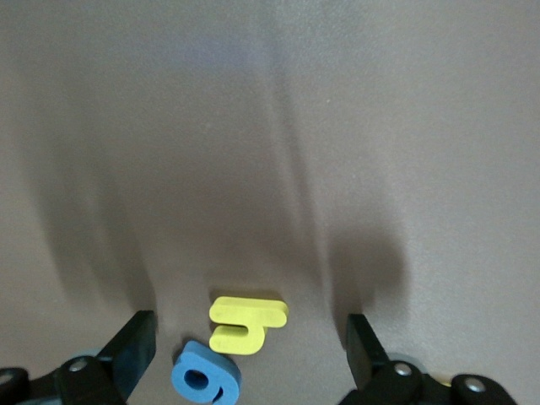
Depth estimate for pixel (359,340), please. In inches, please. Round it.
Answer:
5 in.
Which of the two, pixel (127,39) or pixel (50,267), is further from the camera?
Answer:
Pixel (50,267).
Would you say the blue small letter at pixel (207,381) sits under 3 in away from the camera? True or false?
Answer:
False.
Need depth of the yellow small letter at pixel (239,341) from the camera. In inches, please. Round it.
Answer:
6 in.
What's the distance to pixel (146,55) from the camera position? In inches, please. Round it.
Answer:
5 in.
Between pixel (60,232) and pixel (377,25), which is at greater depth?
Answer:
Pixel (60,232).
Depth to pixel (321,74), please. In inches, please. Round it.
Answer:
5 in.
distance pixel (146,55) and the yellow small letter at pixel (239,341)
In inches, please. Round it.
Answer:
5 in.
